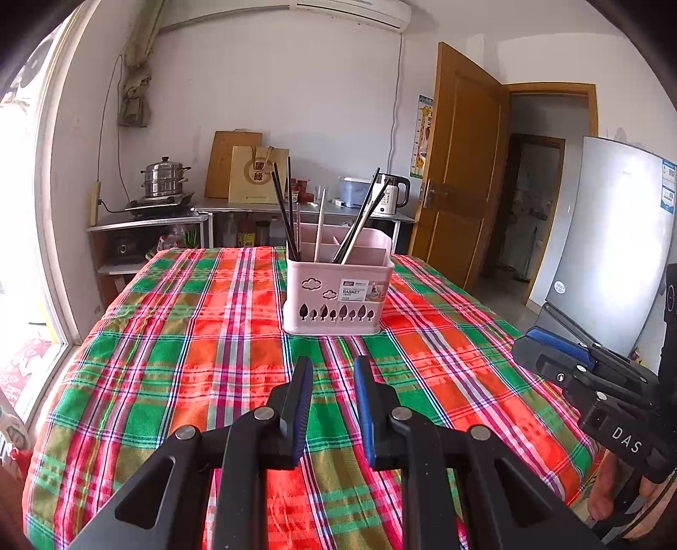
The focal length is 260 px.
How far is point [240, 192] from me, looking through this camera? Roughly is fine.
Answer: Approximately 1.3 m.
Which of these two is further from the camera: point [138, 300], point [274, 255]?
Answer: The more distant is point [274, 255].
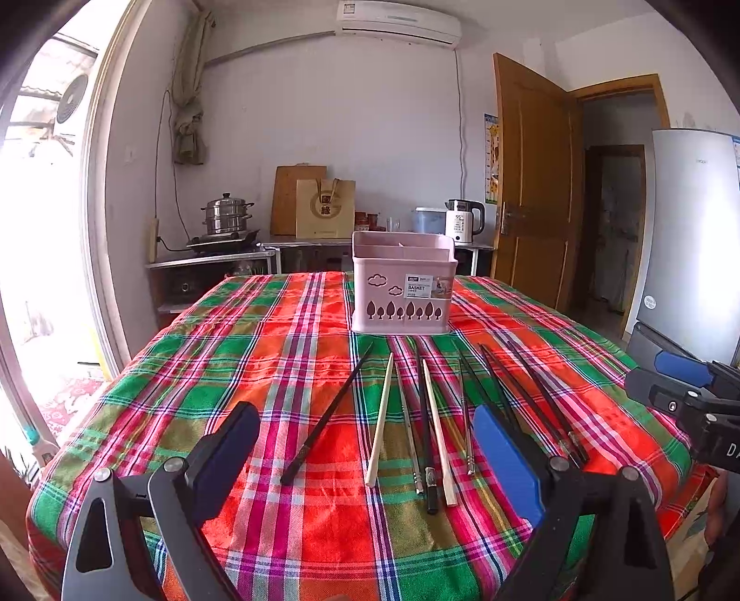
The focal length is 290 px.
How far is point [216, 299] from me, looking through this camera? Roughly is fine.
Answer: Approximately 0.5 m.
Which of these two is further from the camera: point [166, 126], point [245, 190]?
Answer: The more distant is point [245, 190].
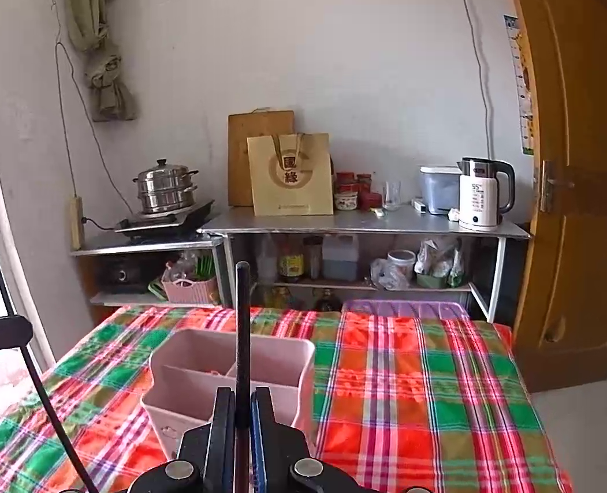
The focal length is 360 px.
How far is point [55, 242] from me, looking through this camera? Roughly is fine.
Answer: Approximately 1.3 m.
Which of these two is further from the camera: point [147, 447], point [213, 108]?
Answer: The more distant is point [213, 108].
